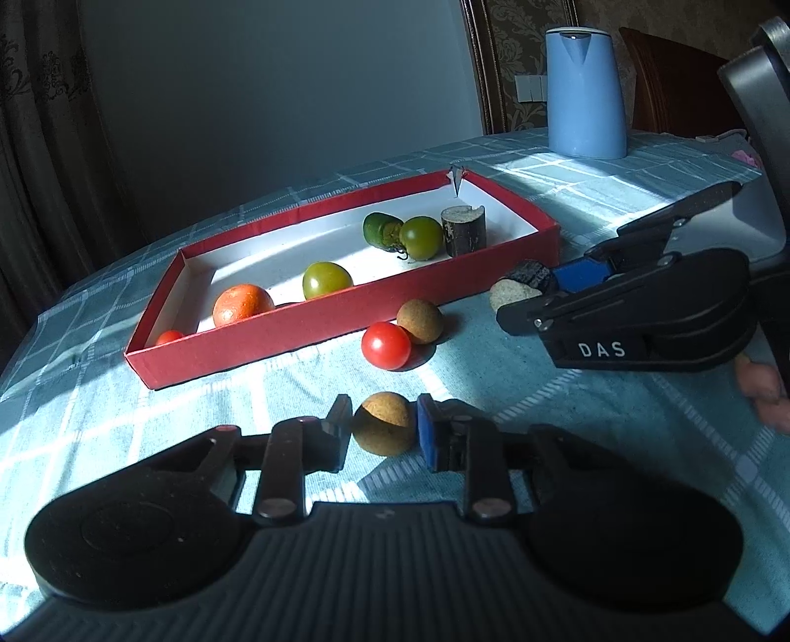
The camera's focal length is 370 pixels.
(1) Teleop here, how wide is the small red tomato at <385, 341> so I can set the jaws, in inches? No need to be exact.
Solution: 1 in
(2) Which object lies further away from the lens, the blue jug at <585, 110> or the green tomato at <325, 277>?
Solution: The blue jug
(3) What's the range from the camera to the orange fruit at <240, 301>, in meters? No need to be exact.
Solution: 0.23 m
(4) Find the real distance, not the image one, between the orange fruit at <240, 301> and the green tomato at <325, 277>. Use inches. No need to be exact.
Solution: 2 in
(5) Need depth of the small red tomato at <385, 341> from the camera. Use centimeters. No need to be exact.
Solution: 19 cm
